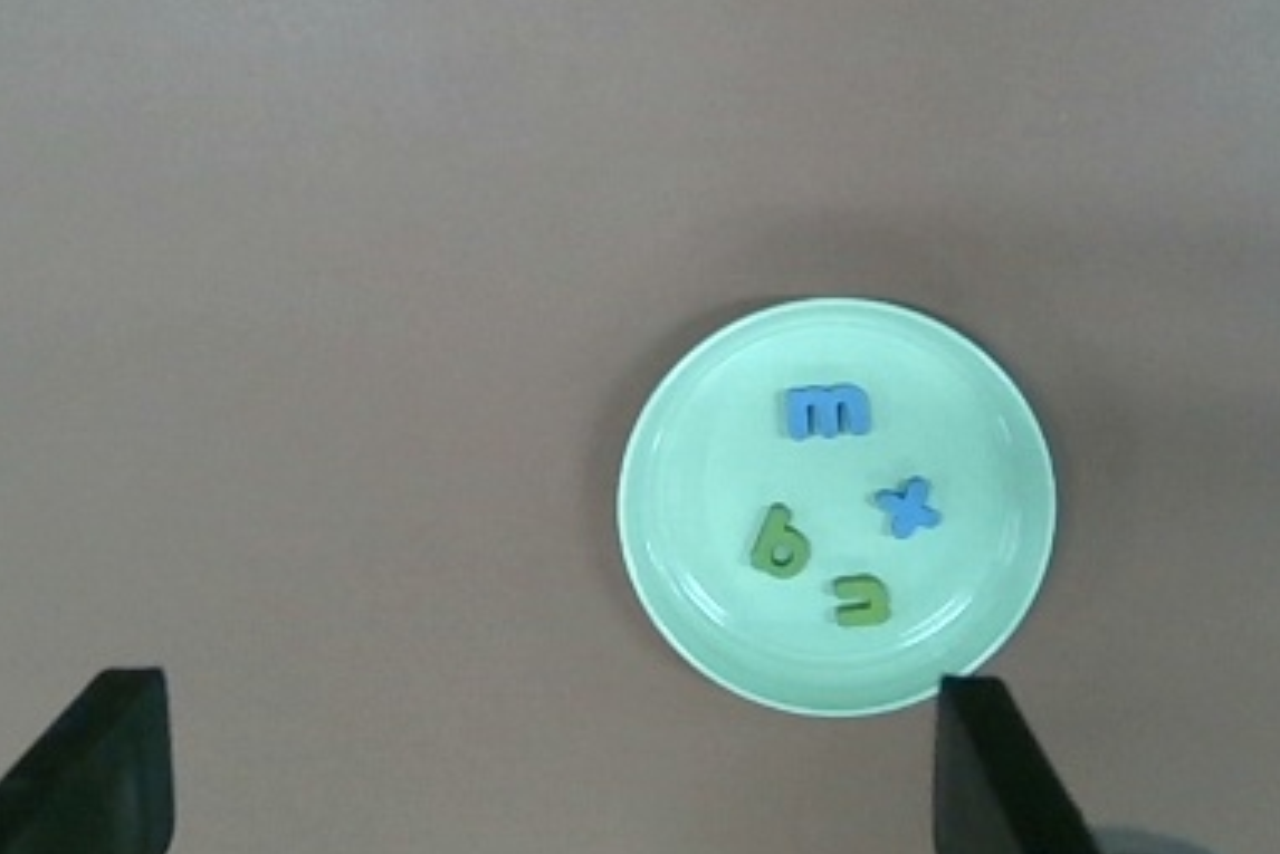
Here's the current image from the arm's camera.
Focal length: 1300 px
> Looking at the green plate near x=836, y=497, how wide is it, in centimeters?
Approximately 19.8 centimeters.
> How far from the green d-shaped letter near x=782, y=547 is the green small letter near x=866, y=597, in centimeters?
The distance is about 4.6 centimeters.
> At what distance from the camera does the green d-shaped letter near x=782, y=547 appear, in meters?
Somewhere near 0.618 meters.
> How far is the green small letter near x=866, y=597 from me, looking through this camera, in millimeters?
Maybe 617 millimeters.
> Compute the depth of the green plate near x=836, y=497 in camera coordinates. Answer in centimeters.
That's 61.7 centimeters.
